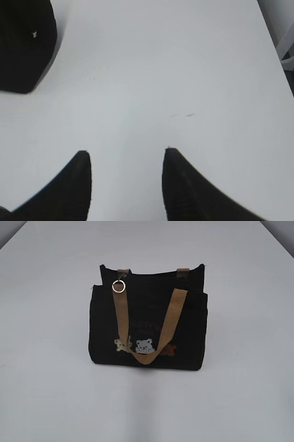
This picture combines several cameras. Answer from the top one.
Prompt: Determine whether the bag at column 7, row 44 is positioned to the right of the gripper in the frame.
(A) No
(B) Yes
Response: A

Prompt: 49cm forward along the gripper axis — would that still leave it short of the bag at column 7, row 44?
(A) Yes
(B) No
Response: B

